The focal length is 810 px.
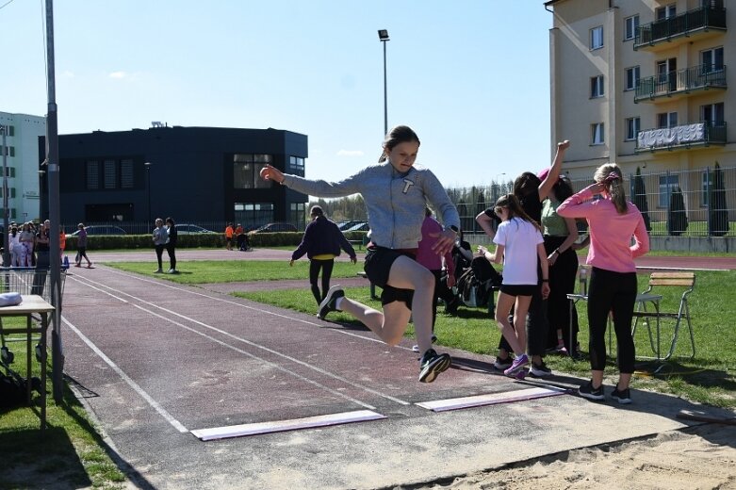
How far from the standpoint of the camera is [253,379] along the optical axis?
27.5ft

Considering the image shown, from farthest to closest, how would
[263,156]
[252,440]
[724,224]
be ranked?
[263,156], [724,224], [252,440]

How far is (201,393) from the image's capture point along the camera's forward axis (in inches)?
303

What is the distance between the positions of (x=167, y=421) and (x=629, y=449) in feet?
11.8

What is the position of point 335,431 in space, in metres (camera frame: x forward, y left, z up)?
(6.25, 0.26, -1.44)

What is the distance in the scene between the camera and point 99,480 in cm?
507

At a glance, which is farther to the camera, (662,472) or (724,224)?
(724,224)

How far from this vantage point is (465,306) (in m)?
15.1

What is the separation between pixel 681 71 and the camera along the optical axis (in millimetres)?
42750

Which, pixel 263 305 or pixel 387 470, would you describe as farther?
pixel 263 305

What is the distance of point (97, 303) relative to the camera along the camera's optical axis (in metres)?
17.3

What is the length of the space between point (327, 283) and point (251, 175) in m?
64.9

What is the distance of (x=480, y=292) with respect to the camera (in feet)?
47.4

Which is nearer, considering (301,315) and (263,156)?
(301,315)

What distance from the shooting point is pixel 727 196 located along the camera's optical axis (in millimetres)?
29516

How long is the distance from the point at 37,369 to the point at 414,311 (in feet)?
16.1

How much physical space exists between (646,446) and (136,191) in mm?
74697

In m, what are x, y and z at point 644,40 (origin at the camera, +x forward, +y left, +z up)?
(43.75, -14.98, 11.07)

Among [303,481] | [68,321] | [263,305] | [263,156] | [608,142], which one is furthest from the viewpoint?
[263,156]

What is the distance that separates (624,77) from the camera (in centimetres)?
4647

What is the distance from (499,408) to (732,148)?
38413 millimetres

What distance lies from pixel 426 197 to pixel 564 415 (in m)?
2.16

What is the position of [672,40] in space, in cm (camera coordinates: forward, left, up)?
(4216, -1592, 1067)
